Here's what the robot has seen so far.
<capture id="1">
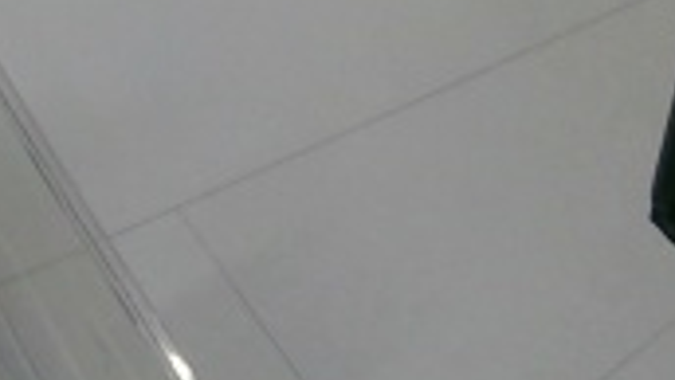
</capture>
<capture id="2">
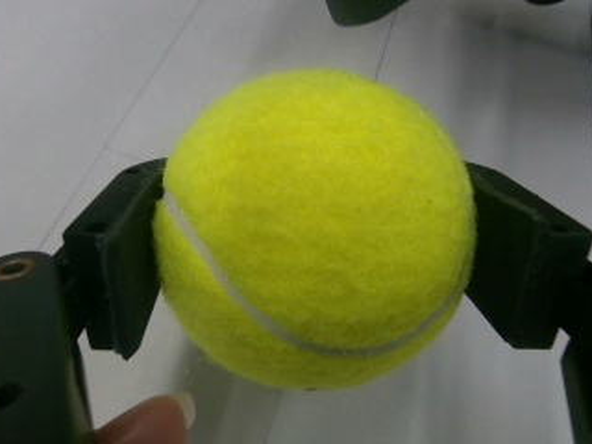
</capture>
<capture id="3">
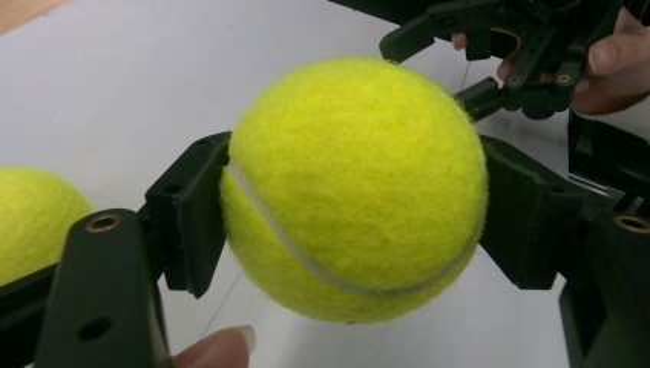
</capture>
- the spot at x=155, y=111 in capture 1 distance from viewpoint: 22.9cm
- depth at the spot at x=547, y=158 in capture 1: 26.2cm
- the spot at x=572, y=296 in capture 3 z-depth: 7.3cm
